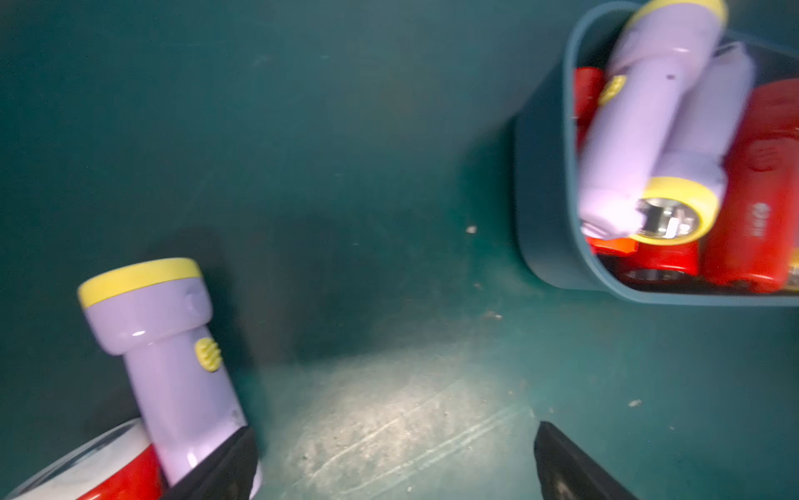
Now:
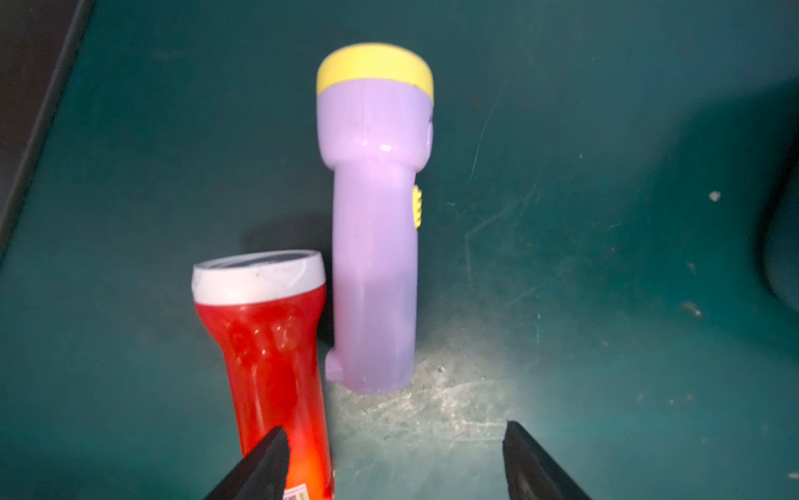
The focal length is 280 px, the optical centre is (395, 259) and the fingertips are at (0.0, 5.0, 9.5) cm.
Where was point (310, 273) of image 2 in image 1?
[120, 451]
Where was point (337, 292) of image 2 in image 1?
[154, 453]
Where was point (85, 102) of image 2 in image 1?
out of view
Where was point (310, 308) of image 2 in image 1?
[135, 476]
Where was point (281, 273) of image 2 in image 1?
[81, 471]
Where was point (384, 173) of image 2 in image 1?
[166, 346]
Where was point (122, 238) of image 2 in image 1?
out of view
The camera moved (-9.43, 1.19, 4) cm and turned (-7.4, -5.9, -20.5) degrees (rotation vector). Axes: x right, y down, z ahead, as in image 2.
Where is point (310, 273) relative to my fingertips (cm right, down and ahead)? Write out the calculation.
Same point in image 1: (120, 451)
Lens distortion: small
With the camera's turn undone = (120, 451) rotated by (7.4, 5.9, 20.5) degrees = (148, 302)
Parallax in x = 148 - 310 = -162 px
Pixels from centre = 148 - 395 = -247 px
Depth = (focal length * move right - pixels from centre * move ahead) / parallax = (280 * (-9.43) - (-247) * 4) / (-162) = (-2640.4 - (-988)) / (-162) = -1652.4 / (-162) = 10.2 cm
Right of the camera = (x - centre x) * depth / focal length = (310 - 395) * 10.2 / 280 = -3.1 cm
Down from the camera = (y - centre y) * depth / focal length = (273 - 259) * 10.2 / 280 = 0.5 cm
From the fingertips = (right, down, depth) - fingertips = (-3.1, 0.5, 10.2) - (0.0, 5.0, 9.5) = (-3.1, -4.5, 0.7) cm
Between the fingers? no
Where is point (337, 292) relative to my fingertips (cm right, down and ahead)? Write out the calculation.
Same point in image 1: (154, 453)
Lens distortion: small
With the camera's turn undone = (154, 453) rotated by (7.4, 5.9, 20.5) degrees = (173, 315)
Parallax in x = 173 - 337 = -164 px
Pixels from centre = 173 - 395 = -222 px
Depth = (focal length * move right - pixels from centre * move ahead) / parallax = (280 * (-9.43) - (-222) * 4) / (-164) = (-2640.4 - (-888)) / (-164) = -1752.4 / (-164) = 10.7 cm
Right of the camera = (x - centre x) * depth / focal length = (337 - 395) * 10.7 / 280 = -2.2 cm
Down from the camera = (y - centre y) * depth / focal length = (292 - 259) * 10.7 / 280 = 1.3 cm
From the fingertips = (right, down, depth) - fingertips = (-2.2, 1.3, 10.7) - (0.0, 5.0, 9.5) = (-2.2, -3.7, 1.2) cm
Between the fingers? no
